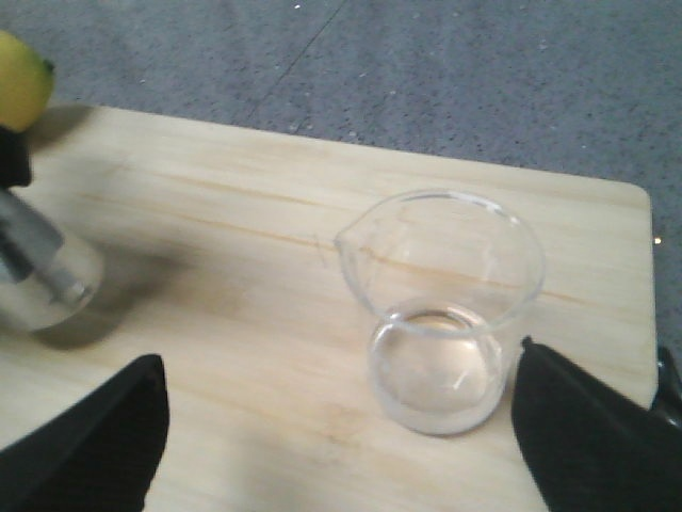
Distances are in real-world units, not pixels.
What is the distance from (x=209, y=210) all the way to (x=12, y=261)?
0.088 meters

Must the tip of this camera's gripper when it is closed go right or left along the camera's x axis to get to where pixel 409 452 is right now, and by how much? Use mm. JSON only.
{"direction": "right", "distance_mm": 18}

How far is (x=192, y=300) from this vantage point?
0.663 feet

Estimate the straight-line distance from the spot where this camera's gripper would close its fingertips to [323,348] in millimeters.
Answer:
66

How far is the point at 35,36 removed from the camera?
42.7 cm

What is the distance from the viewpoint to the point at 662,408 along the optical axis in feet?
0.563

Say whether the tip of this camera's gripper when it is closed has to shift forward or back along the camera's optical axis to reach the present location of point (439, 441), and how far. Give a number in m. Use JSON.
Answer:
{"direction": "forward", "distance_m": 0.039}

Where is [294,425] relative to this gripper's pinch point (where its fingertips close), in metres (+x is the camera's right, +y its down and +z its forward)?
(-0.017, 0.025, 0.047)

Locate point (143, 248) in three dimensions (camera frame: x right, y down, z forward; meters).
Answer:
(-0.086, 0.001, 0.224)

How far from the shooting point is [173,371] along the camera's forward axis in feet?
0.594

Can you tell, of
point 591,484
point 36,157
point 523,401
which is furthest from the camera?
point 36,157

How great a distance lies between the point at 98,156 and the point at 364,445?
0.206 m

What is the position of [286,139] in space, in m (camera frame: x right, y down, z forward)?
(-0.031, -0.055, 0.271)

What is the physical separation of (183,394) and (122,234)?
9.0cm

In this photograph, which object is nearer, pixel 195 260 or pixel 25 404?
pixel 25 404

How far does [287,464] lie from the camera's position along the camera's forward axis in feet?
0.511

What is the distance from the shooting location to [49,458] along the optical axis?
7.5 centimetres

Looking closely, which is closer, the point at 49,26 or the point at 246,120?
the point at 246,120

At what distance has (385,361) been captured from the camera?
168 mm

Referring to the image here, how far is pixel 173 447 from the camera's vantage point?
6.41 inches

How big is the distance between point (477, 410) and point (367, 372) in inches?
1.46

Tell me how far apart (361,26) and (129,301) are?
28.4 centimetres

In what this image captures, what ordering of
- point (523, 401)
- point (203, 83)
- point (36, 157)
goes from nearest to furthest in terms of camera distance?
1. point (523, 401)
2. point (36, 157)
3. point (203, 83)

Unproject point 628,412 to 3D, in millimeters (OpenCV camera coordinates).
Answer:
(46, 27, 85)

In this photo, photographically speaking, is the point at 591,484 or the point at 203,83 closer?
the point at 591,484

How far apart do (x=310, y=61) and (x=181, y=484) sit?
0.948 ft

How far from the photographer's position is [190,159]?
26.5cm
